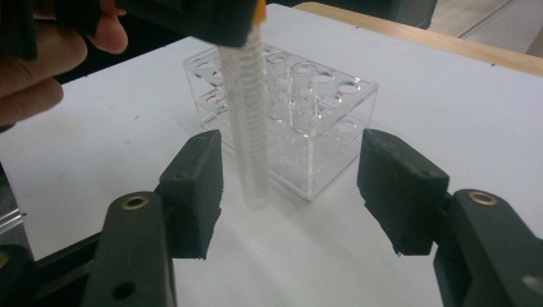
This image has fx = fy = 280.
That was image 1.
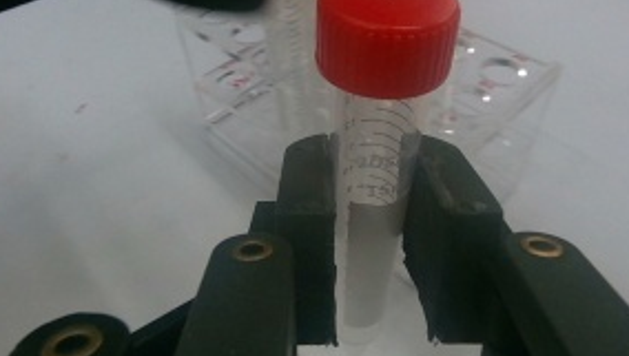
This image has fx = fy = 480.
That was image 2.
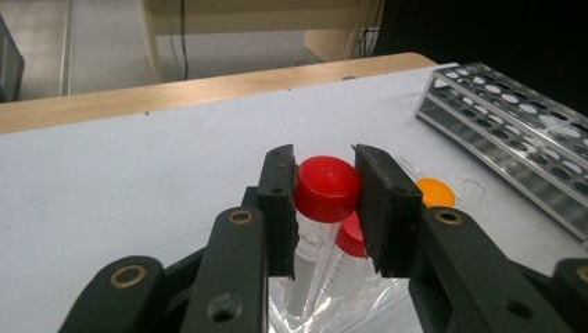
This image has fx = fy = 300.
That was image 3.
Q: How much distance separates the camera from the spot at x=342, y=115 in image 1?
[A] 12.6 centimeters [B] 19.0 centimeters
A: B
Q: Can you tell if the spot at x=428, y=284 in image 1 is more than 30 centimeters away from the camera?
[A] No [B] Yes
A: A
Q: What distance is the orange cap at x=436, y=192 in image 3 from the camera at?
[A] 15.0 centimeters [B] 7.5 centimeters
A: A
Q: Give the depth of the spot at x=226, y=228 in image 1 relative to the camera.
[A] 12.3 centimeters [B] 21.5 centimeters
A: B
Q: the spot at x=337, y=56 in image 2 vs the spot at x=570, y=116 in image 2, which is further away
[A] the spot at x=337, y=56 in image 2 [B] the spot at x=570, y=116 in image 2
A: B
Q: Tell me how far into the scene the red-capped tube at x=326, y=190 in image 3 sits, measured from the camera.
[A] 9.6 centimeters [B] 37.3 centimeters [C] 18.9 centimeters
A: A
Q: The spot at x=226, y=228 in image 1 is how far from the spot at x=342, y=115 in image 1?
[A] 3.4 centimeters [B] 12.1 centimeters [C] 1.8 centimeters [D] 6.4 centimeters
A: B
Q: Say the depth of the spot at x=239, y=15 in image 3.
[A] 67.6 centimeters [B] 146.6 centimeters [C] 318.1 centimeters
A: B
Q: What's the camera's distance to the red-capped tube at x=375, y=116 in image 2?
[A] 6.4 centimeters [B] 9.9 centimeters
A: A
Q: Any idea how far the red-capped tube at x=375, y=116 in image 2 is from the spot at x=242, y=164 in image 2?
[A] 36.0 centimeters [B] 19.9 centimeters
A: B
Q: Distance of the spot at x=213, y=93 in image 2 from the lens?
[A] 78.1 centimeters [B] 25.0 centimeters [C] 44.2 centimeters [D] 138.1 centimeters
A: B
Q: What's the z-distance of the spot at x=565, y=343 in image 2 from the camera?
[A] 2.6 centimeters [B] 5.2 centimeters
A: B
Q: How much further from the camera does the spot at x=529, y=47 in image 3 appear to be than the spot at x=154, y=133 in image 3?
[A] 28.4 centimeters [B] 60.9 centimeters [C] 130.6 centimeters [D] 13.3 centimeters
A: B
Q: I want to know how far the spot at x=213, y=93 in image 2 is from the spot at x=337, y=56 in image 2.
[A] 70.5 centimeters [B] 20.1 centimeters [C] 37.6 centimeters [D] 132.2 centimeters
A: B
